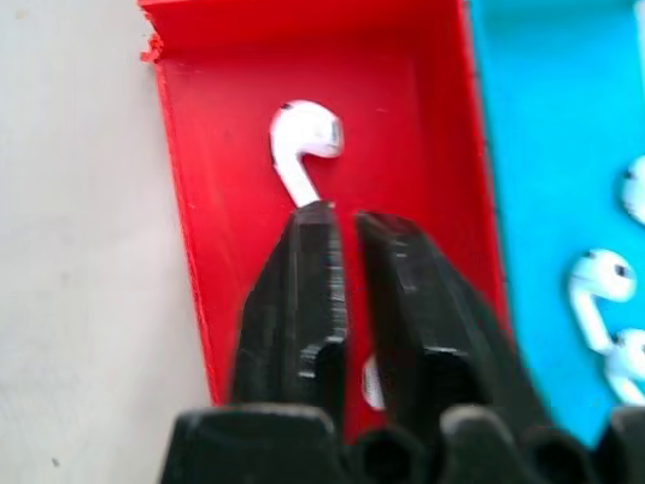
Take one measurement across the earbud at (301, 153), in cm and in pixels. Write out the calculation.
Physical span ≈ 1.8 cm
Edges: (271, 153), (338, 153)
Span in the image = 338 - 271 = 67 px
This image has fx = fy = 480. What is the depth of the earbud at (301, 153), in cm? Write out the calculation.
Depth = focal length * physical span / span in the image = 480 * 1.8 / 67 = 12.9 cm
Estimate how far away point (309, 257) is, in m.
0.076
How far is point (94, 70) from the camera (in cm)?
12.5
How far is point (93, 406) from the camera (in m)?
0.125
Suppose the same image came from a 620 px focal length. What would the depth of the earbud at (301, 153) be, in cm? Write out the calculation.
Depth = focal length * physical span / span in the image = 620 * 1.8 / 67 = 16.7 cm
